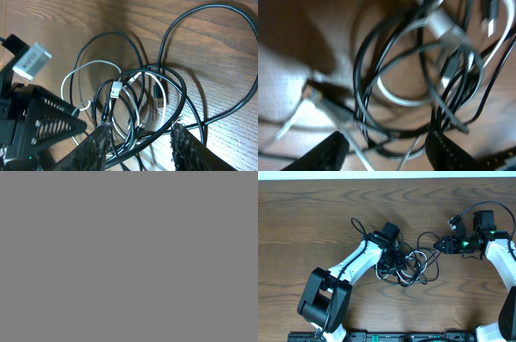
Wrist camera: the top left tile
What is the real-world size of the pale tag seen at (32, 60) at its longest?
approximately 4.2 centimeters
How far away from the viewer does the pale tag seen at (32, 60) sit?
approximately 18.0 centimeters
